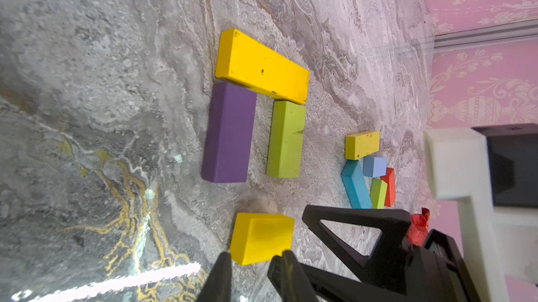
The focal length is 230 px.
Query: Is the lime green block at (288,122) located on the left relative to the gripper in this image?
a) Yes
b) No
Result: b
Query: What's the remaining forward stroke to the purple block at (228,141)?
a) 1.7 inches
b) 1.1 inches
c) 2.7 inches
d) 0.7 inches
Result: c
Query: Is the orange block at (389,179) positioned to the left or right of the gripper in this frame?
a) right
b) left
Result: a
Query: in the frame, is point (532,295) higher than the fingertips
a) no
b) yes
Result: a
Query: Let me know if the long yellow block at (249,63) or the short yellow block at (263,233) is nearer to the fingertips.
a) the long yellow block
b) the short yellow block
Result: b
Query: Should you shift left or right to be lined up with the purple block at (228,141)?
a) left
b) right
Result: a
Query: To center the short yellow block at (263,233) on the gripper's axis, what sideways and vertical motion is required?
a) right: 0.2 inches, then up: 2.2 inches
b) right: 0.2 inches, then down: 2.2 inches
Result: b
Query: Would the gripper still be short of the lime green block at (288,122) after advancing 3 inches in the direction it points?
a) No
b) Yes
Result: b
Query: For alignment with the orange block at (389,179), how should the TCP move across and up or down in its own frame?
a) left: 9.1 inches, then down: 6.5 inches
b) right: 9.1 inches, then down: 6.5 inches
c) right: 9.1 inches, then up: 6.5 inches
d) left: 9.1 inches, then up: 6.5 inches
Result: b
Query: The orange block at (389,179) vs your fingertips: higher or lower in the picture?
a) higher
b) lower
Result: a
